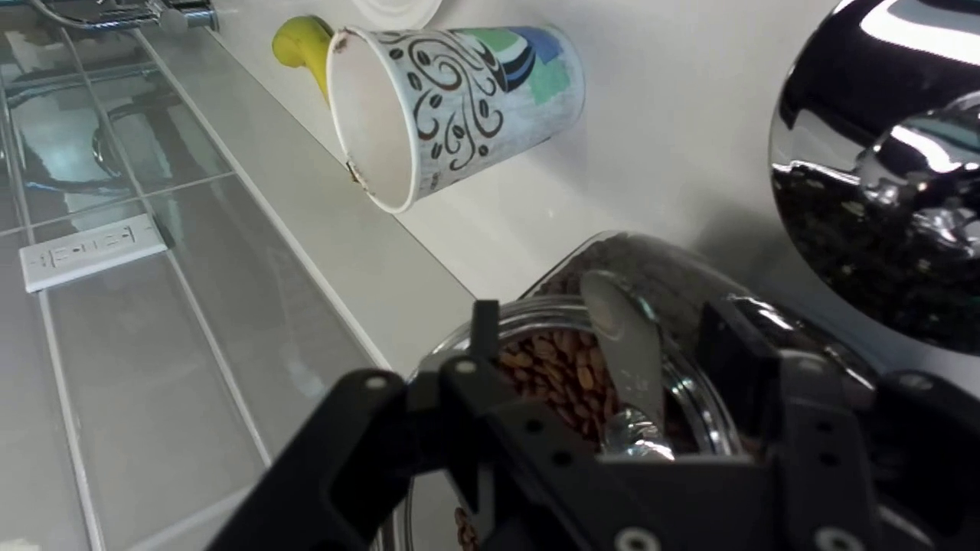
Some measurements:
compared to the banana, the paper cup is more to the right in this shot.
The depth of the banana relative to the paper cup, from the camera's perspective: farther.
